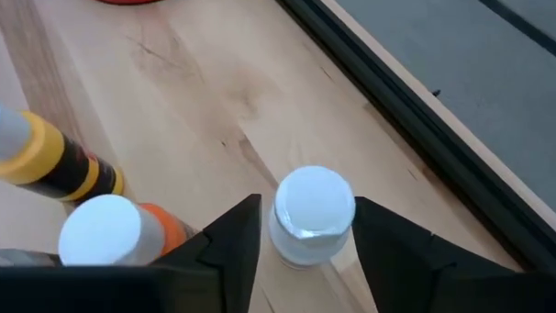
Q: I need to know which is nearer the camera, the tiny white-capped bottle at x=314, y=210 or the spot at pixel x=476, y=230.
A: the tiny white-capped bottle at x=314, y=210
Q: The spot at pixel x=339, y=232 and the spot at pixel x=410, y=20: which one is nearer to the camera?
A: the spot at pixel x=339, y=232
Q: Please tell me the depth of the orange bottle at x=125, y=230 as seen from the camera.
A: ~3.8 in
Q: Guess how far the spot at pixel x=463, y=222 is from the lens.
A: ~7.5 in
